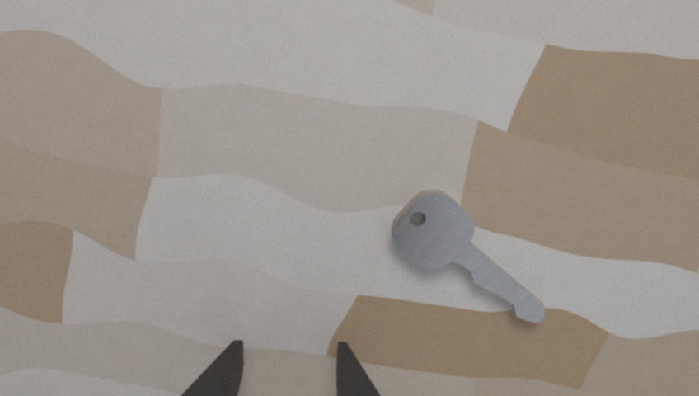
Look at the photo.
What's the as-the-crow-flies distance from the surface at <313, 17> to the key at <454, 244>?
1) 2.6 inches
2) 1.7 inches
1
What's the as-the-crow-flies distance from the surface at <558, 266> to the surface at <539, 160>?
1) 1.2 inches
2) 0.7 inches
1
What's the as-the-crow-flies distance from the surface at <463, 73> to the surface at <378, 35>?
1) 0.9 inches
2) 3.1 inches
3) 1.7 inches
1
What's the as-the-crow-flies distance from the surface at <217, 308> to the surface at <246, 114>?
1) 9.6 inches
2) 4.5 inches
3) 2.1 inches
3
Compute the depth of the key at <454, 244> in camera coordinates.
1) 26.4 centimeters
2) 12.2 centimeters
2
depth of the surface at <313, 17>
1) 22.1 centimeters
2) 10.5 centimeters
2
